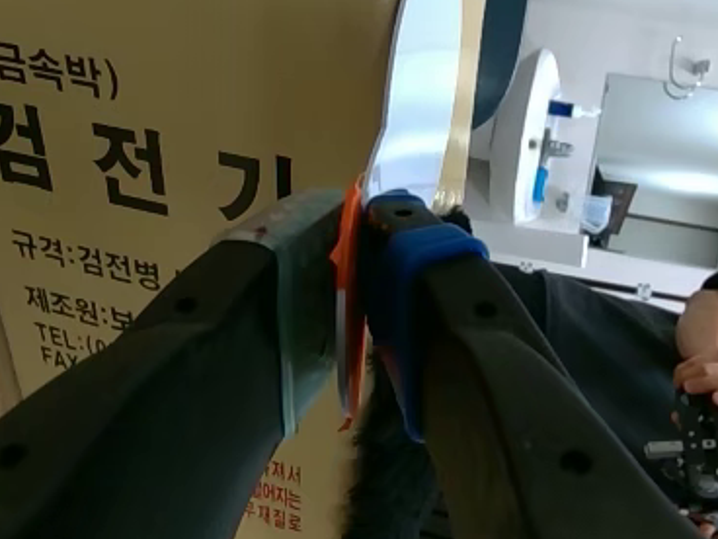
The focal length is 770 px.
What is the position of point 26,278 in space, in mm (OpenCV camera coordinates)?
(-80, 2, 193)

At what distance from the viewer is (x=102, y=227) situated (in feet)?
0.572

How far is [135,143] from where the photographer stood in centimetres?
15.8

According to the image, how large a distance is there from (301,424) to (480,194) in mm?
2552

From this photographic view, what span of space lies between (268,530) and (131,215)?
0.098 metres

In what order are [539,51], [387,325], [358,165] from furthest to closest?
[539,51] > [358,165] > [387,325]

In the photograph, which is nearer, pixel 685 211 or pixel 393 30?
pixel 393 30

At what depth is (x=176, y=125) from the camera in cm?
15.1

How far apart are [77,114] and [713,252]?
3.442 metres

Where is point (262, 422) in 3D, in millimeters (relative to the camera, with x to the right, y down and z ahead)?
(-12, 19, 101)

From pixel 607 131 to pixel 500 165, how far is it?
0.853 meters

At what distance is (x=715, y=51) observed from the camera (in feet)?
8.661

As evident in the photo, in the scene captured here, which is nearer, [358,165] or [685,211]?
[358,165]

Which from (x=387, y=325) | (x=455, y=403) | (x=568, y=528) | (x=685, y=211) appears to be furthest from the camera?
(x=685, y=211)

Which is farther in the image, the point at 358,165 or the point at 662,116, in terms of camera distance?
the point at 662,116

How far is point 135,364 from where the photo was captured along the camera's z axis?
78 mm

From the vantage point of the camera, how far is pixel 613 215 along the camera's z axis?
10.065 ft

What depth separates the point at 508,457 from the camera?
0.223 feet

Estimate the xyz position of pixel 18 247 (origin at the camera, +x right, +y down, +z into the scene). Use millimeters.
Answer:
(-80, -6, 188)

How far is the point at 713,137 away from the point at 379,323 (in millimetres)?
3166

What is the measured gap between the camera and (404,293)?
0.099 metres

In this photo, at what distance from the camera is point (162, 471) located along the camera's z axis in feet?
0.255

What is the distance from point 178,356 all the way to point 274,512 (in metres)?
0.142
